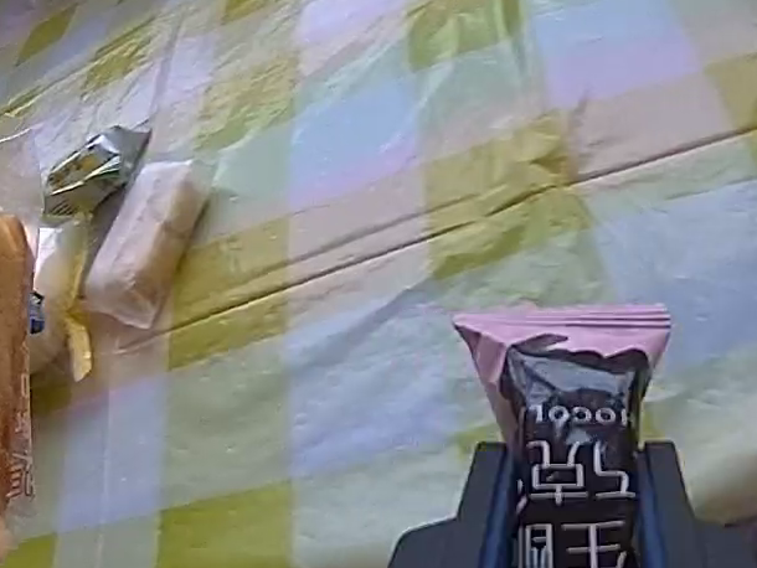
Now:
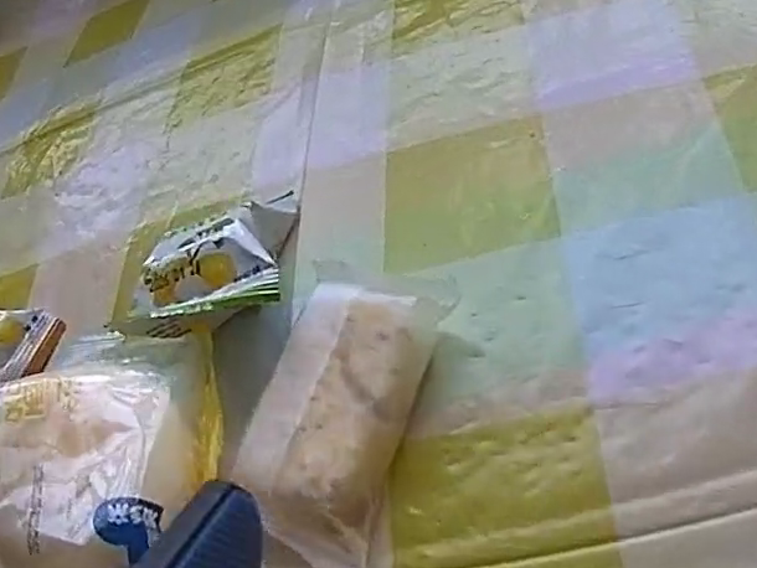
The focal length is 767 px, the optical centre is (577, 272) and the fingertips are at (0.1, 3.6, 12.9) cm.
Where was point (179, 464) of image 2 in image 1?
[59, 280]
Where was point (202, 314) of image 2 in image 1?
[79, 191]
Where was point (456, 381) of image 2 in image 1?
[220, 212]
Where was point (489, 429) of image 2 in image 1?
[233, 236]
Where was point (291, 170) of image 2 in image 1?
[149, 107]
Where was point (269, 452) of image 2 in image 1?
[106, 262]
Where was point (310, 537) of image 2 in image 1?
[124, 308]
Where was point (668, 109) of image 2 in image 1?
[379, 28]
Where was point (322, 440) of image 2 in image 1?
[134, 250]
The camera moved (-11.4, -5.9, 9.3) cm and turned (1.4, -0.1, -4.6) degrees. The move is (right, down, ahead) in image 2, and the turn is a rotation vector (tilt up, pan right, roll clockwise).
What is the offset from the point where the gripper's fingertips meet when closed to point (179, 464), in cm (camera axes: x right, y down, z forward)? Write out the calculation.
In image 1: (59, 280)
Lens distortion: too large to triangulate
Depth ≈ 17.4 cm
Right of the camera ≈ -10.3 cm
Down from the camera ≈ 5.0 cm
Offset = (right, down, depth) - fingertips = (-10.3, 5.0, 17.4) - (0.1, 3.6, 12.9) = (-10.4, 1.4, 4.5) cm
Would closing now pinch that exact spot? no
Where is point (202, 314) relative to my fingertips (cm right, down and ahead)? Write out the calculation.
In image 1: (79, 191)
Lens distortion: too large to triangulate
Depth ≈ 20.1 cm
Right of the camera ≈ -10.8 cm
Down from the camera ≈ 1.2 cm
Offset = (right, down, depth) - fingertips = (-10.8, 1.2, 20.1) - (0.1, 3.6, 12.9) = (-10.9, -2.4, 7.2) cm
Would closing now pinch that exact spot? no
